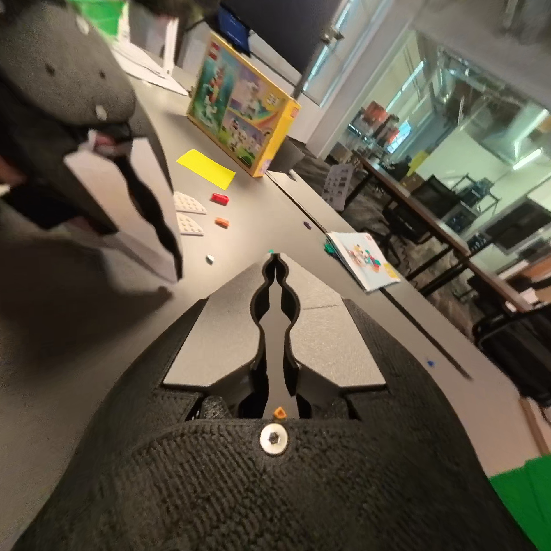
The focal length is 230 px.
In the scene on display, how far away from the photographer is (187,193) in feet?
0.989

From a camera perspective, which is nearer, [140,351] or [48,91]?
[48,91]

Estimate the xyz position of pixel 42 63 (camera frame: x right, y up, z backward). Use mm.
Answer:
(-102, 92, -103)

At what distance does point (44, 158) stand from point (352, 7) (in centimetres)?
530.3

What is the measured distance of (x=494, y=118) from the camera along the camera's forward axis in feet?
15.402

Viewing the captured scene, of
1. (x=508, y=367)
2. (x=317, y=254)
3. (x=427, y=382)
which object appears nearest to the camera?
(x=427, y=382)

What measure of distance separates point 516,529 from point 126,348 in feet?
0.572

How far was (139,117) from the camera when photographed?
0.156 m

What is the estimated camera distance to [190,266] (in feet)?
0.737

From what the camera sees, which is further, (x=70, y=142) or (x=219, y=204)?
(x=219, y=204)

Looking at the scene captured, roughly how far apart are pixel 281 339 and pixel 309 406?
0.061 metres

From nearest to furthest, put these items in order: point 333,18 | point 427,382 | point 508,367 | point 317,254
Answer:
point 427,382
point 317,254
point 333,18
point 508,367

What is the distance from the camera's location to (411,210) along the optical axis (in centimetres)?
211.4

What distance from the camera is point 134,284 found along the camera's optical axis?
0.181 metres

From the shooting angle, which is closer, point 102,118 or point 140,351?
point 102,118

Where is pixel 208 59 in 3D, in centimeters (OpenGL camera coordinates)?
(-12.0, 38.3, -42.0)

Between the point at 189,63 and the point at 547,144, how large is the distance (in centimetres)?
557.8

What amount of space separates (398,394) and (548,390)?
221.6cm

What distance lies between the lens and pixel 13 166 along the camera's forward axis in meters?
0.103

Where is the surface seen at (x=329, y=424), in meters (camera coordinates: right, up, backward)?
(0.012, -0.033, -0.052)

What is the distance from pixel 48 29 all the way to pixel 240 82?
1.230 feet

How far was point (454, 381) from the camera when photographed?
35.6 cm

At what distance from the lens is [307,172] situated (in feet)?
12.285
